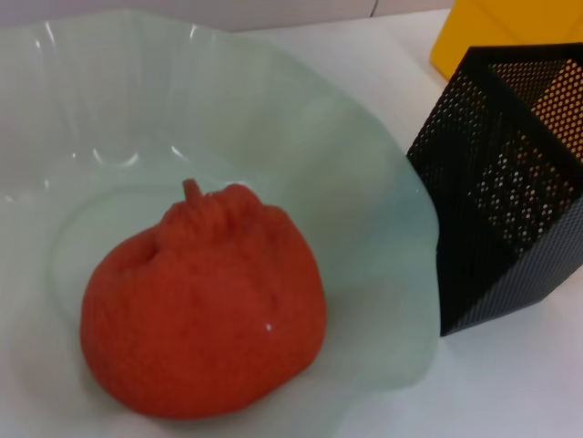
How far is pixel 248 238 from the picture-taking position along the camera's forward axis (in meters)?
0.19

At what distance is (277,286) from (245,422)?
4.6cm

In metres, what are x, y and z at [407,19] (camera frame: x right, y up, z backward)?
(0.101, 0.167, -0.463)

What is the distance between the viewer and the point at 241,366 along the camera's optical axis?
0.582 feet

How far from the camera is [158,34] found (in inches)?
10.70

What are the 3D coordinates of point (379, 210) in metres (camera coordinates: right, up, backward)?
(0.042, 0.005, -0.250)

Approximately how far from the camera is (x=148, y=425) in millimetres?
200

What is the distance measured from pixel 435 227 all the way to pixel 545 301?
109 millimetres

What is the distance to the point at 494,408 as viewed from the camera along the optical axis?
247mm

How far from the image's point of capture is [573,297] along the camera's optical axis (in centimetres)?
30.5

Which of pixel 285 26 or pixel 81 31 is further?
pixel 285 26

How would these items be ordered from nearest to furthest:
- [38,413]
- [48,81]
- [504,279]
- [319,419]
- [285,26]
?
[319,419], [38,413], [504,279], [48,81], [285,26]

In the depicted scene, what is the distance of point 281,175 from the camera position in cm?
28.7

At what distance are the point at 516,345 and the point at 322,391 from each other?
0.457 feet

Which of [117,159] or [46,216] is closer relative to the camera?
[46,216]

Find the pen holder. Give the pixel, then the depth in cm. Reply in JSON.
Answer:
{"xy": [502, 200], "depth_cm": 21.7}

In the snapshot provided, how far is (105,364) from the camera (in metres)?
0.18

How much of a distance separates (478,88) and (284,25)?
22.5 centimetres
